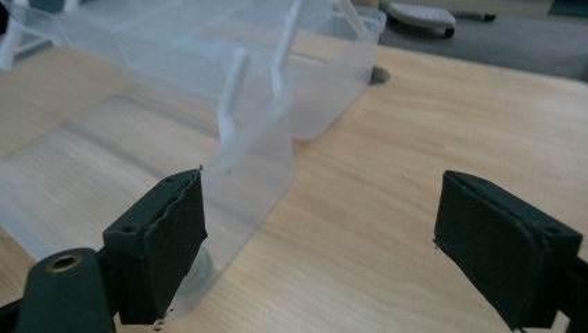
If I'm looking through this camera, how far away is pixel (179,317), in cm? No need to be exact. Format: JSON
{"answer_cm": 21}

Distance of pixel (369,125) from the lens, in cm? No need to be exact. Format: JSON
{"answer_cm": 33}

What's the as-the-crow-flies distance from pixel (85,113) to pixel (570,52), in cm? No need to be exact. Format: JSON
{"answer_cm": 166}

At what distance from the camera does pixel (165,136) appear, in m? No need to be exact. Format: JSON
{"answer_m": 0.34}

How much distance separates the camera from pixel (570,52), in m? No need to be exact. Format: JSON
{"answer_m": 1.21}

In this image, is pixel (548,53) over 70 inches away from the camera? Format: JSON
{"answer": false}

